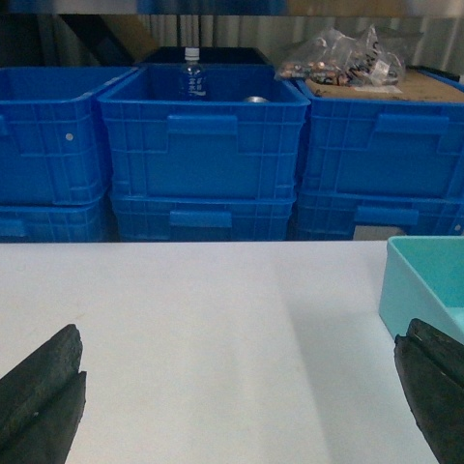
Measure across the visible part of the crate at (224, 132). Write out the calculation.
Physical span ≈ 28.6 cm
Opposite edges: (108, 131), (298, 133)
Span in pixels = √((298 − 108)² + (133 − 131)²) = 190 px
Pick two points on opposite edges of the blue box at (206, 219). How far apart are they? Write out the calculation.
Physical span ≈ 28.9 cm
Opposite edges: (116, 217), (288, 221)
Span in pixels = √((288 − 116)² + (221 − 217)²) = 172 px
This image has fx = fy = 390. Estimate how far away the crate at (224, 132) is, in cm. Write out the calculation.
Depth = focal length × physical span / span in pixels = 390 × 28.6 / 190 = 58.7 cm
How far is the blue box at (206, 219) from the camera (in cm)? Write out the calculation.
Depth = focal length × physical span / span in pixels = 390 × 28.9 / 172 = 65.5 cm
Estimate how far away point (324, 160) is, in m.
0.64
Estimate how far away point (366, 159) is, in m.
0.64
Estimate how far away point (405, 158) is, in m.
0.63
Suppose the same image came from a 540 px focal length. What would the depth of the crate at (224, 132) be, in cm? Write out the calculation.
Depth = focal length × physical span / span in pixels = 540 × 28.6 / 190 = 81.3 cm
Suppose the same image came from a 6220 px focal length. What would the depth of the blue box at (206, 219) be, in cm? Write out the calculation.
Depth = focal length × physical span / span in pixels = 6220 × 28.9 / 172 = 1045.1 cm
